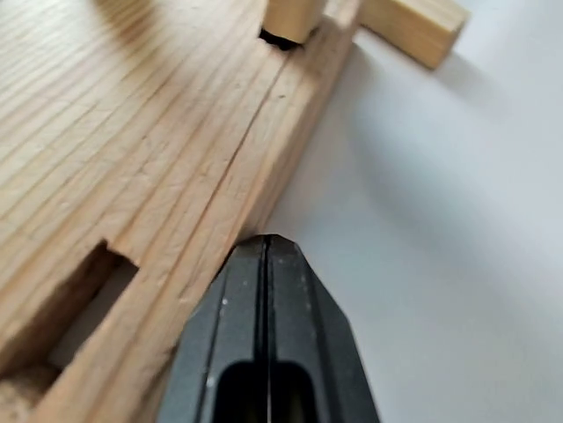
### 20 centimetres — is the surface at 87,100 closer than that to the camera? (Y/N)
Y.

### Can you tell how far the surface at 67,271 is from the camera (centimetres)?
About 7 centimetres.

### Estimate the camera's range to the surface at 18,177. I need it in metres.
About 0.08 metres.

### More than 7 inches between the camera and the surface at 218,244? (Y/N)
N.

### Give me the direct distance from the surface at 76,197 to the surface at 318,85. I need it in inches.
About 4 inches.

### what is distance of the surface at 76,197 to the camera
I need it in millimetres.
About 79 millimetres.

